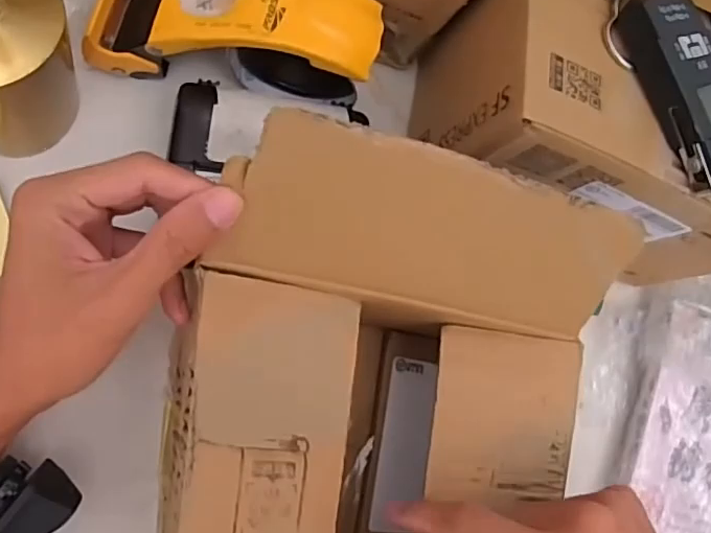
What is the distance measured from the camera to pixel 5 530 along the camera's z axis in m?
0.256

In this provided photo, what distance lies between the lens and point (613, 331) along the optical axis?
0.447m

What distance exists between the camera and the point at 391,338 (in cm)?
38.1

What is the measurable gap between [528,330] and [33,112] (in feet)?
0.939

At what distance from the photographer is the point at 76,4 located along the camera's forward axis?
35.1 cm

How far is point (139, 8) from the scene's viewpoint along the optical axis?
1.148 feet

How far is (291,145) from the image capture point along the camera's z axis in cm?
23.9

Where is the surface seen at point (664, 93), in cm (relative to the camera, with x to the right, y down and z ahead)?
(15.2, -9.0, 28.3)

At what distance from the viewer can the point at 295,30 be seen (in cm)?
32.2

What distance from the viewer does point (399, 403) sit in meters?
0.370

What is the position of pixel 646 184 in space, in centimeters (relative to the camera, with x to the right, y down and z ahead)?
(14.5, -4.6, 29.7)

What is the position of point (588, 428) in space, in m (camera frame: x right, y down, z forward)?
(0.170, 0.110, 0.432)

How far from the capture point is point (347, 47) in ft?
1.094
